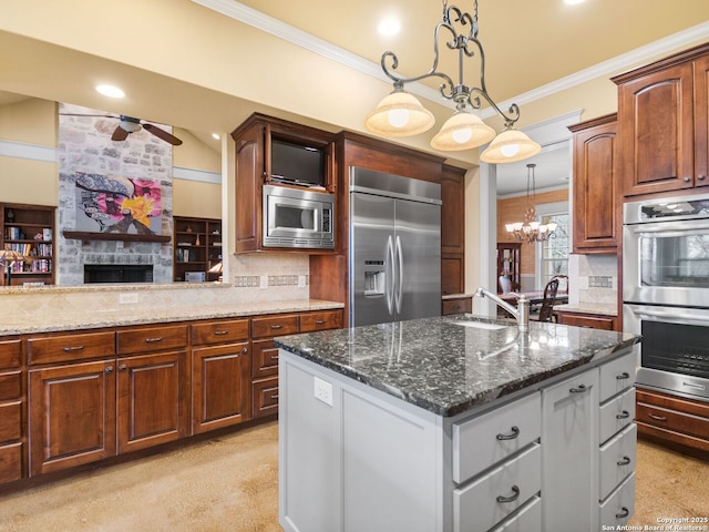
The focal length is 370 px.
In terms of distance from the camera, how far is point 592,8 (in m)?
2.59

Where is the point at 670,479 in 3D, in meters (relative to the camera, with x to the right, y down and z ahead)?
(1.88, 1.27, 2.19)

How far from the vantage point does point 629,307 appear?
258 centimetres

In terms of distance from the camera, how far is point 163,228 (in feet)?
25.0

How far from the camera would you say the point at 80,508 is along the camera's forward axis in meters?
1.97

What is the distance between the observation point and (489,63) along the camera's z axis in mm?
3314

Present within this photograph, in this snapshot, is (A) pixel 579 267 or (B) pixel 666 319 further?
(A) pixel 579 267

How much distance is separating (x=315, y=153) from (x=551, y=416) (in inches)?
113

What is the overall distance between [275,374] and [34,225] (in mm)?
6461

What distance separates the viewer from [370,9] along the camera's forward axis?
259 centimetres

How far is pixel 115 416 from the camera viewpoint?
7.48 feet

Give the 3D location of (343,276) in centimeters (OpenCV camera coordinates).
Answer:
(-10, 10, 334)

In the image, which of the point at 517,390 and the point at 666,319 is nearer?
the point at 517,390

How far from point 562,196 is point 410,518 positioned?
8836mm

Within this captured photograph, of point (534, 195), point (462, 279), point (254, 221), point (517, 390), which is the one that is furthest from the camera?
point (534, 195)

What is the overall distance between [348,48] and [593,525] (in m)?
3.42

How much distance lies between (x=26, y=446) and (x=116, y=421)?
1.39 feet

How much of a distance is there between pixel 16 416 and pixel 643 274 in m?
3.94

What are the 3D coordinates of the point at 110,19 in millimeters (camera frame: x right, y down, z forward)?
(-1404, -1417, 2115)

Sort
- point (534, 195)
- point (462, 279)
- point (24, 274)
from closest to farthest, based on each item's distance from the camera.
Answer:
point (462, 279) < point (24, 274) < point (534, 195)

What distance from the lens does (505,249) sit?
8570 mm

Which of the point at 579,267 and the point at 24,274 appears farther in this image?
the point at 24,274

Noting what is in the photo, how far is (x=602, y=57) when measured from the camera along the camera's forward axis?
3.23 meters
